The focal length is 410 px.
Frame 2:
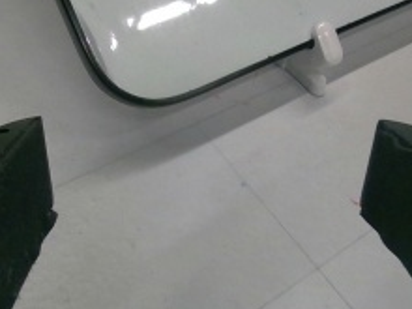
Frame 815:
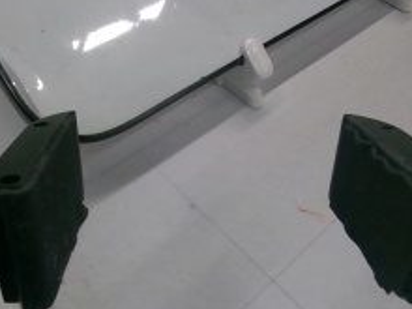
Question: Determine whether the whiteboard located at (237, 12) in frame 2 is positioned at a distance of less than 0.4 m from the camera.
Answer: yes

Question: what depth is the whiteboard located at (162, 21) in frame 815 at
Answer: From the lens, the whiteboard located at (162, 21) in frame 815 is about 0.194 m away.

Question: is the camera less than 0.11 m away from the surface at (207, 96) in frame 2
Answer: no

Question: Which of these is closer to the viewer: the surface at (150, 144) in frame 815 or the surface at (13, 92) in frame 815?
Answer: Between the surface at (150, 144) in frame 815 and the surface at (13, 92) in frame 815, the one that comes first in depth is the surface at (13, 92) in frame 815.

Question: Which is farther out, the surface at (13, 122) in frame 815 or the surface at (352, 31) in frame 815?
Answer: Of the two, the surface at (13, 122) in frame 815 and the surface at (352, 31) in frame 815, the farther is the surface at (352, 31) in frame 815.

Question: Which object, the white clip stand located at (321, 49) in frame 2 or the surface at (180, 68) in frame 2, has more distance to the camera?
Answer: Of the white clip stand located at (321, 49) in frame 2 and the surface at (180, 68) in frame 2, the more distant from the viewpoint is the white clip stand located at (321, 49) in frame 2.

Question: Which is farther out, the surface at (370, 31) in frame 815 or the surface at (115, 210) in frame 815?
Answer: Ranking the surface at (370, 31) in frame 815 and the surface at (115, 210) in frame 815 by depth, the farther comes out as the surface at (370, 31) in frame 815.

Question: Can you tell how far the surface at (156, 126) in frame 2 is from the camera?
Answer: The distance from the camera to the surface at (156, 126) in frame 2 comes out to 0.209 m.

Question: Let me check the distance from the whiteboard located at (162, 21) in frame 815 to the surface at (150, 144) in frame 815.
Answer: The straight-line distance between the whiteboard located at (162, 21) in frame 815 and the surface at (150, 144) in frame 815 is 0.061 m.

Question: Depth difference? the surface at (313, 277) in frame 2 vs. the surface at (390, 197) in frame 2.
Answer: The depth of the surface at (313, 277) in frame 2 minus the depth of the surface at (390, 197) in frame 2 comes out to 0.074 m.

